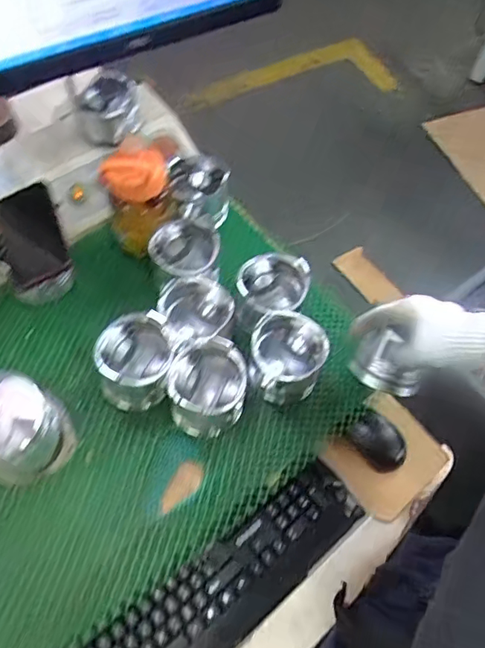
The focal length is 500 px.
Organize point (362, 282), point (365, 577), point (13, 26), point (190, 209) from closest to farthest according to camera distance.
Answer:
point (13, 26)
point (365, 577)
point (190, 209)
point (362, 282)

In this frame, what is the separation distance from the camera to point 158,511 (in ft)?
1.898

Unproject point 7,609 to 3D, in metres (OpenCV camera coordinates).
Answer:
(-0.264, 0.321, 0.569)

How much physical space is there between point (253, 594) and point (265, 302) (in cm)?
37.2

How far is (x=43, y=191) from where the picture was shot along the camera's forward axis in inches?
27.33

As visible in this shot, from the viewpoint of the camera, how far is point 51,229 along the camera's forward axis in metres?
0.705

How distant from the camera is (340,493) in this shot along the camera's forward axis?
0.697m

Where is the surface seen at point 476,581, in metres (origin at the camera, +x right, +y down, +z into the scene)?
(0.116, 0.128, 0.251)

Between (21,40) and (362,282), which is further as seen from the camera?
(362,282)

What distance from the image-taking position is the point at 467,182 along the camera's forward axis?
93.75 inches

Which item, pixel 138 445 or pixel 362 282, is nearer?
pixel 138 445

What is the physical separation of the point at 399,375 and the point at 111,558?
1.322 feet

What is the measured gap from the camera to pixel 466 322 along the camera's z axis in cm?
51.0

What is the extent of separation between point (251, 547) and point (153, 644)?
0.511ft

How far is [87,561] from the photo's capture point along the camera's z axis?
594mm

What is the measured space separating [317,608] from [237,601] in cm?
9.8

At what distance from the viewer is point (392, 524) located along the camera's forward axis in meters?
0.667

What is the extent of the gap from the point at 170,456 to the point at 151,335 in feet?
0.484

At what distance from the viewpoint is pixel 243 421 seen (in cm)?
63.8

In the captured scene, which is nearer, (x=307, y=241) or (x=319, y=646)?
(x=319, y=646)

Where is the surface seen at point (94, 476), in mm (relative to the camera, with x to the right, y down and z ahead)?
(-174, 179, 595)

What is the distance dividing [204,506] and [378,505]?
27.4cm

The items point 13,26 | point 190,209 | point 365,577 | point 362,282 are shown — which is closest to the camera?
point 13,26
